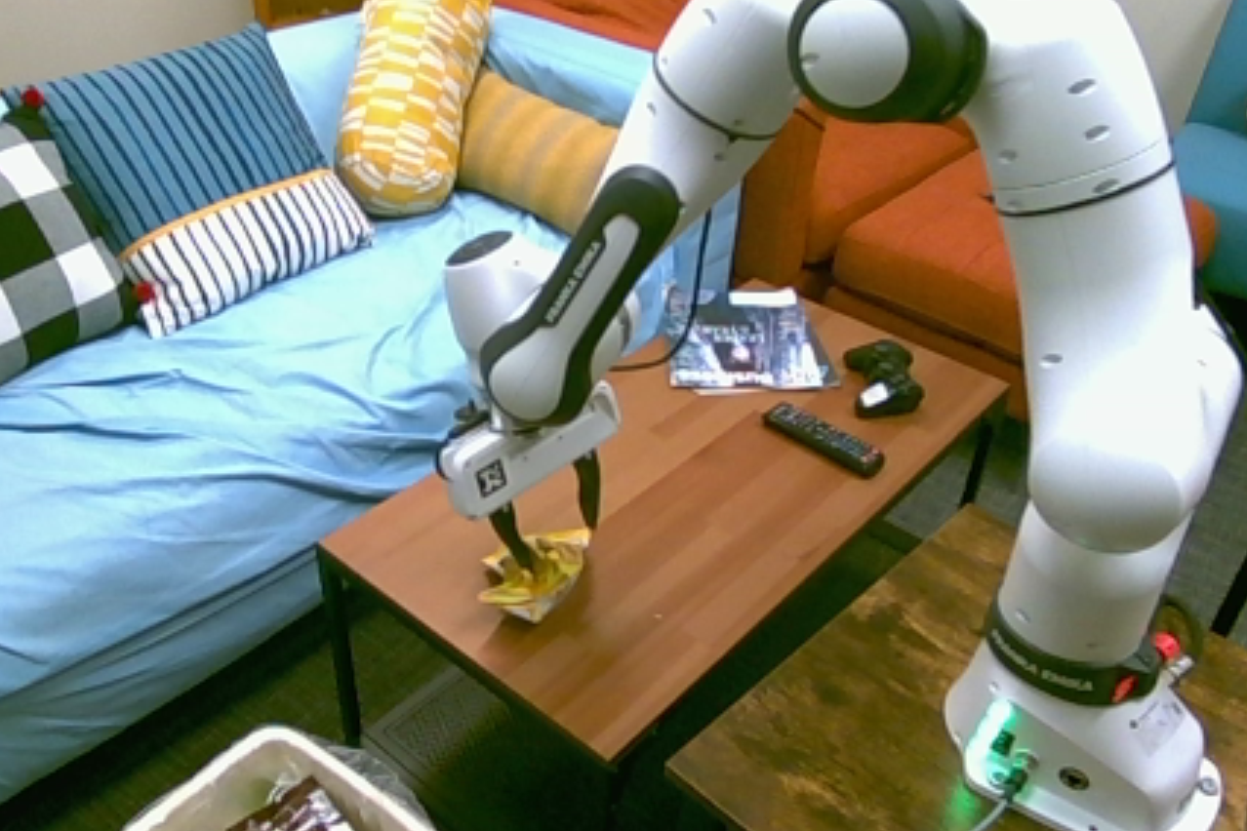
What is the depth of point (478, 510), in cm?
112.5
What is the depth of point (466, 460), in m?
1.100
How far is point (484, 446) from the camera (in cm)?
110.8
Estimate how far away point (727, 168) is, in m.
0.867
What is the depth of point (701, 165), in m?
0.859
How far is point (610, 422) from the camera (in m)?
1.196
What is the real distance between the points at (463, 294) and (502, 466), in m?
0.183
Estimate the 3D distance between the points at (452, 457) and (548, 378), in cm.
19.7
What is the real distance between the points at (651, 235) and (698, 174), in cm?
5.7
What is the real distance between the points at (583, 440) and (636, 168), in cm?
38.4
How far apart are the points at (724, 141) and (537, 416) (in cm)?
27.4
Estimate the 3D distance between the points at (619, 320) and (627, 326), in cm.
1.6
